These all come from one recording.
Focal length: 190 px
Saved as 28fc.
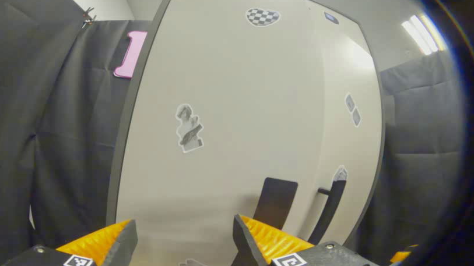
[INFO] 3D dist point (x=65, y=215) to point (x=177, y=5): 119.9 cm
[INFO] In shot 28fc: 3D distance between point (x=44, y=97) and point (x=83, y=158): 47.0 cm
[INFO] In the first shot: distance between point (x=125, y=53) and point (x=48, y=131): 68.7 cm
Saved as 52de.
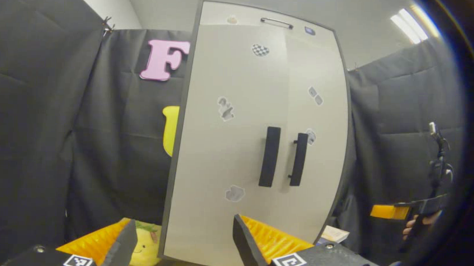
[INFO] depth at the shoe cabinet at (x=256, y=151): 52.5 cm
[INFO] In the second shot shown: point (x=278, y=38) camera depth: 56.3 cm
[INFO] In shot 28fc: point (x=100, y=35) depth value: 78.9 cm
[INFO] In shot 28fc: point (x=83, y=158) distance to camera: 69.9 cm
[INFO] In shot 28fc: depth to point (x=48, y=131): 60.0 cm
